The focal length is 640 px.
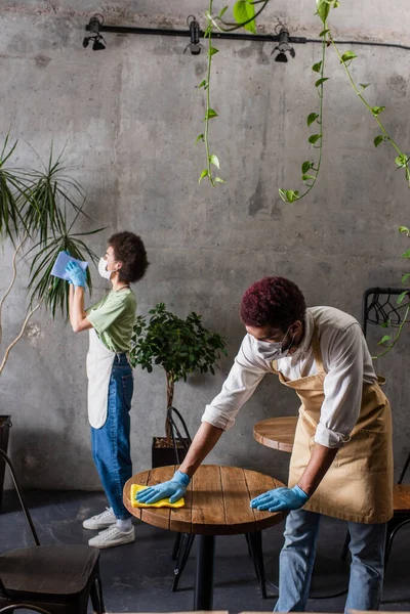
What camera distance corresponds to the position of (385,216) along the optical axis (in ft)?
15.3

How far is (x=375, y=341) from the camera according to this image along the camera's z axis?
466cm

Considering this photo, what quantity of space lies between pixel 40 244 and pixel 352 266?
2.25 m

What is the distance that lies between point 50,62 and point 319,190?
6.93 ft

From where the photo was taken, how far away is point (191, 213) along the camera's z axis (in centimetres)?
458

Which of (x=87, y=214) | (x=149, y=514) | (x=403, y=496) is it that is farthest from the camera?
(x=87, y=214)

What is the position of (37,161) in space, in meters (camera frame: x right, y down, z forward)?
(-1.19, -1.04, 4.52)

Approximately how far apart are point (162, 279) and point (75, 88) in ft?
4.87

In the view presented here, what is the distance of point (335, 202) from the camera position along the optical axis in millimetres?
4617

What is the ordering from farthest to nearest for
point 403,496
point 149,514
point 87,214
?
1. point 87,214
2. point 403,496
3. point 149,514

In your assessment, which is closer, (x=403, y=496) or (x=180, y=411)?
(x=403, y=496)

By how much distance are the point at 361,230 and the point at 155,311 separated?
163cm

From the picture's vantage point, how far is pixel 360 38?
15.0 ft

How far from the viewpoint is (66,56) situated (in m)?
4.49

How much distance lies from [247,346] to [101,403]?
1500mm

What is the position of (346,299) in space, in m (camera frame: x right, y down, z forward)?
(1.04, -0.06, 4.65)

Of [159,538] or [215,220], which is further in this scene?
[215,220]

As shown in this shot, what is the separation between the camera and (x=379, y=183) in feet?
15.2

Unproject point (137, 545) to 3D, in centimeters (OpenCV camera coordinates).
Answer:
(-39, 139, 369)

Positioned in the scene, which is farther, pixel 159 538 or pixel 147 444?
pixel 147 444

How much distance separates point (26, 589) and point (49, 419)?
261 centimetres

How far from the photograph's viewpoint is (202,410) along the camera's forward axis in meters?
4.61

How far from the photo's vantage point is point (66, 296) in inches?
165
